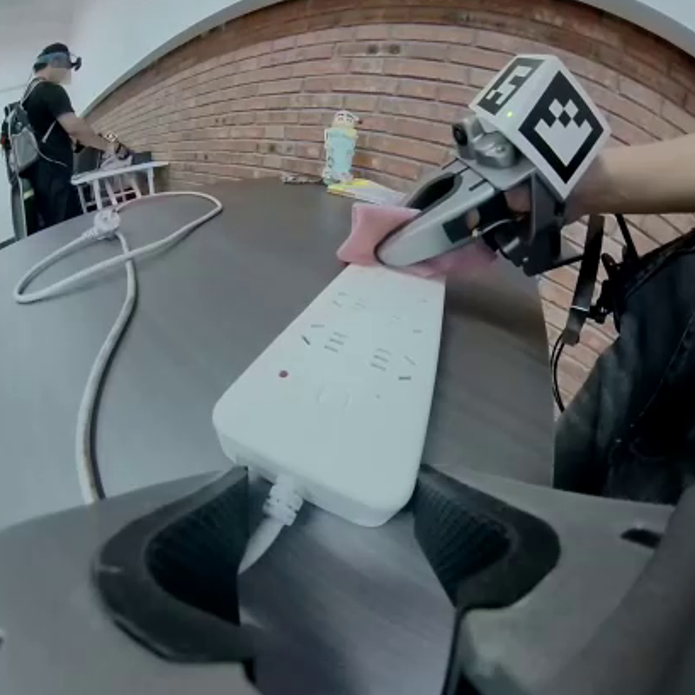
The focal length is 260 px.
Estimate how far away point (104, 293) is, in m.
0.19
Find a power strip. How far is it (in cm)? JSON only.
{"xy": [340, 381], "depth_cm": 11.6}
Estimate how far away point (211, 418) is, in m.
0.12
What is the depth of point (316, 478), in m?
0.08
